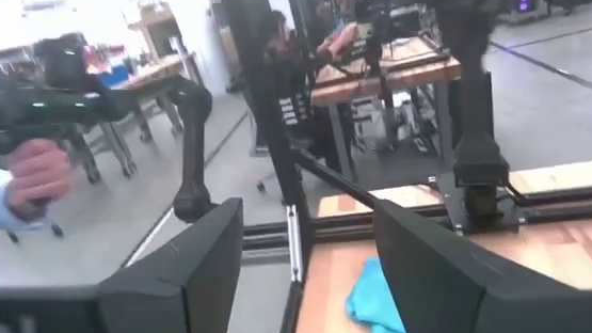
depth at point (328, 276) ... 0.68m.
camera depth of point (385, 142) ... 2.58m.
point (564, 67) vs point (533, 156) depth delta ... 1.10m.
line length point (217, 292) to point (126, 231) ... 2.70m.
point (217, 292) depth ... 0.08m.
